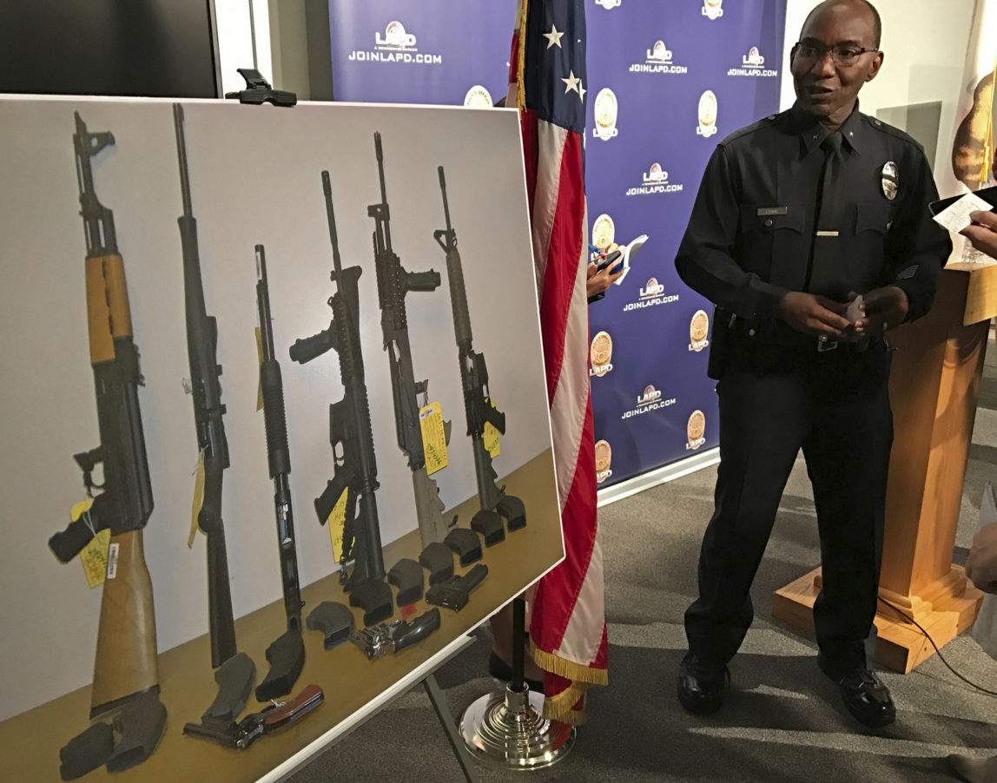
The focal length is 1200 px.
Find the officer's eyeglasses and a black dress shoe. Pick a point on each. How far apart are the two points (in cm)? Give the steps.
Officer's eyeglasses: pixel (835, 52), depth ≈ 236.5 cm
Black dress shoe: pixel (862, 694), depth ≈ 261.3 cm
Difference across the image ≈ 134.1 cm
Depth difference = 261.3 - 236.5 = 24.8 cm
Straight-line distance = sqrt(difference across the image^2 + depth difference^2) = sqrt(134.1^2 + 24.8^2) = 136.4 cm
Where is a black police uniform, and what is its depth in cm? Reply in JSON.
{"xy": [795, 365], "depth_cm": 247.1}
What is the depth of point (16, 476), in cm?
136.6
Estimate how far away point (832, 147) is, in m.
2.435
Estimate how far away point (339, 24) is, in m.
2.784
